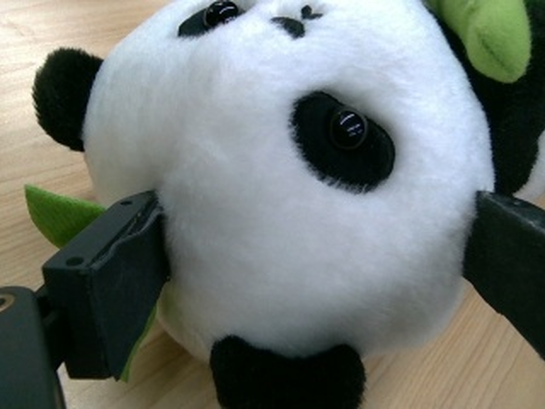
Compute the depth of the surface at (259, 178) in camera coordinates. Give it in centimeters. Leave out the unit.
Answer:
7.2
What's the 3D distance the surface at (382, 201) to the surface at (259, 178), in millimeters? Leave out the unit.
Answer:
25
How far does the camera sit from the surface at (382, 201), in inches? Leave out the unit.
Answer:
2.9
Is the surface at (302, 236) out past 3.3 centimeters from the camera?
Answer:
Yes
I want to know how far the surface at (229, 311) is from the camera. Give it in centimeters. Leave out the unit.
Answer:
7.9
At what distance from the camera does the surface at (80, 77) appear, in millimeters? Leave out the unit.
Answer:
123
